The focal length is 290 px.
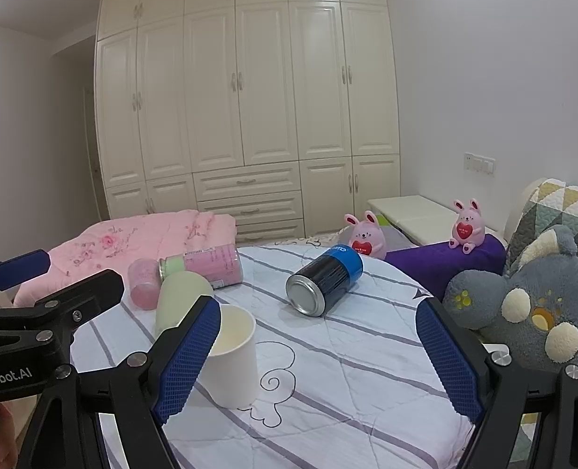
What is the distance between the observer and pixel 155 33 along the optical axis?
1627 mm

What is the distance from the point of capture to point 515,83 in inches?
31.02

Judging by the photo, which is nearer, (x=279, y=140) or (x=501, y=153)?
(x=501, y=153)

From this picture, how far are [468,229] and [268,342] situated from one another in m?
0.739

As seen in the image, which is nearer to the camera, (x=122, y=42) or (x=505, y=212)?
(x=505, y=212)

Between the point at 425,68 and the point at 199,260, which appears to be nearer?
the point at 199,260

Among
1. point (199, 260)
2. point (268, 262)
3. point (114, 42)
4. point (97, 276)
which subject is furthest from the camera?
point (114, 42)

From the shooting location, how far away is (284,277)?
1.611ft

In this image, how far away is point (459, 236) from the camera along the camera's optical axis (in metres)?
0.796

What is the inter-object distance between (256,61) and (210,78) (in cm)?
35.3

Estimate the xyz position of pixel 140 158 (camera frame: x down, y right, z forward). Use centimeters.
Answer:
(-56.4, -113.6, 194.5)

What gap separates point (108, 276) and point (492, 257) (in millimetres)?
963

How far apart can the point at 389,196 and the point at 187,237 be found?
1.581 metres

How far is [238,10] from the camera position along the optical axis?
64.34 inches

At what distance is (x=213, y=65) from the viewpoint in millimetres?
1770

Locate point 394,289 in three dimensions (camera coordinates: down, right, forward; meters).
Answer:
(0.083, 0.156, 0.407)

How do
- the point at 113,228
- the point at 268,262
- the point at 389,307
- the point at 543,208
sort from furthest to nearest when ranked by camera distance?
the point at 113,228
the point at 543,208
the point at 268,262
the point at 389,307

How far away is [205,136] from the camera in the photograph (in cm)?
194.1

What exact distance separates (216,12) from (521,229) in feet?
7.470

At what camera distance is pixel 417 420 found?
0.647ft

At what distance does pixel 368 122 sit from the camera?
1.994 metres

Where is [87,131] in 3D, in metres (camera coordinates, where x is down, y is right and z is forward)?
(-1.243, -2.554, 2.814)

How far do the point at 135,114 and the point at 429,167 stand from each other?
2.126 metres
